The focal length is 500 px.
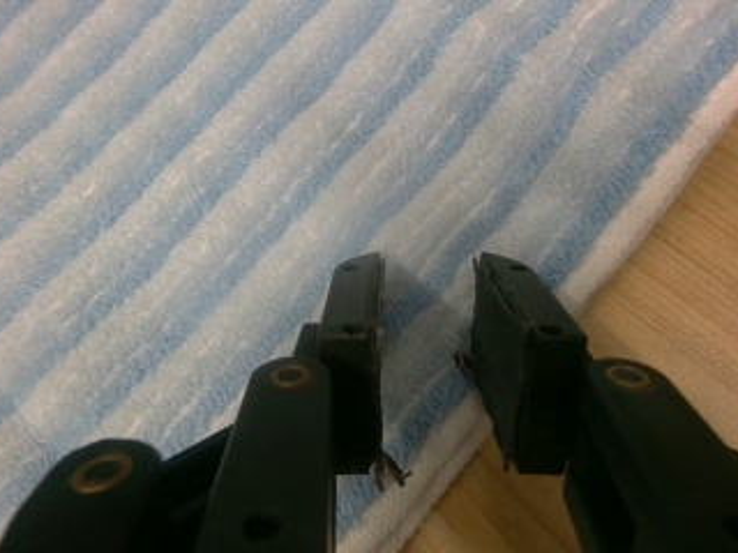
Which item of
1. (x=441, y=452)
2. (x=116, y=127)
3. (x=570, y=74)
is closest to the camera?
(x=441, y=452)

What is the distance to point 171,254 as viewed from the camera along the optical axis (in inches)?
4.41

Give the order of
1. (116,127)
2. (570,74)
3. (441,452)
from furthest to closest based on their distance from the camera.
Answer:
(116,127) → (570,74) → (441,452)

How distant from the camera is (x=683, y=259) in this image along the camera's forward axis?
11.2cm

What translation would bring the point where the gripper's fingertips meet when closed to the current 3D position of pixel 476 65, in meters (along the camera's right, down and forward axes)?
(0.014, -0.055, 0.003)

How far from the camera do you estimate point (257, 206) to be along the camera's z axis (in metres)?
0.11

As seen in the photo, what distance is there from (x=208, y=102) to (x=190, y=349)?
0.241 feet

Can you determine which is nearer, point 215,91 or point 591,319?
point 591,319

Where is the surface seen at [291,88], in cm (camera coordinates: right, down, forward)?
(-2.0, -4.8, 12.8)

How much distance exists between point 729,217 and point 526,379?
0.08 metres

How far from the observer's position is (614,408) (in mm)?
62

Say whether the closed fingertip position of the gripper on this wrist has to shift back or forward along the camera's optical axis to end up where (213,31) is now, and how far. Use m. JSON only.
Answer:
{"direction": "forward", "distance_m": 0.034}

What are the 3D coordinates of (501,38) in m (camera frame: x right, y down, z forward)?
(0.031, -0.056, 0.117)

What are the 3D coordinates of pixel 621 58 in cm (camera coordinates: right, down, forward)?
(5.6, -4.8, 10.9)

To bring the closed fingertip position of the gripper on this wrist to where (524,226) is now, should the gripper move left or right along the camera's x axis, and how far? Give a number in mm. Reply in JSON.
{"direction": "right", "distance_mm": 20}

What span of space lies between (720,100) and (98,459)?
0.15 metres

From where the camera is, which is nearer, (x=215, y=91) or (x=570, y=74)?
(x=570, y=74)

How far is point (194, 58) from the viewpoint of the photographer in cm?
14.4

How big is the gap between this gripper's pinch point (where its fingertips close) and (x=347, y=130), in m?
0.04

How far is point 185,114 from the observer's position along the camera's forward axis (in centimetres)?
13.8

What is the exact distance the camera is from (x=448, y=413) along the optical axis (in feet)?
0.30

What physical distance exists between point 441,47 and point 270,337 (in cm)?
7.8

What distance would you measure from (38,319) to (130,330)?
0.02 meters

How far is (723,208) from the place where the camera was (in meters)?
0.11

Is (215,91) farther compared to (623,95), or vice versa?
(215,91)

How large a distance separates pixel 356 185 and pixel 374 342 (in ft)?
0.15

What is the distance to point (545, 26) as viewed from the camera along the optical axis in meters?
0.12
